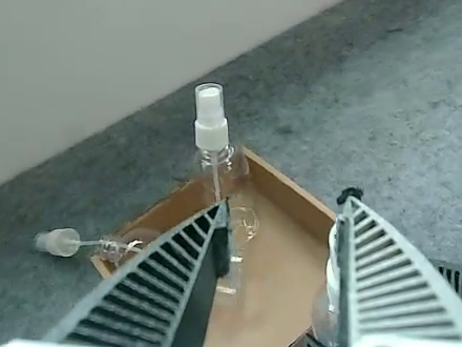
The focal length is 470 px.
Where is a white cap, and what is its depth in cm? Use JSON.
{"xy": [212, 137], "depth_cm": 31.8}
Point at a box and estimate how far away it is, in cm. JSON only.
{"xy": [251, 344], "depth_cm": 33.4}
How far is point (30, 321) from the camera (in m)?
0.38
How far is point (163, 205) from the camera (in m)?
0.39
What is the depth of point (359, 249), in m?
0.10
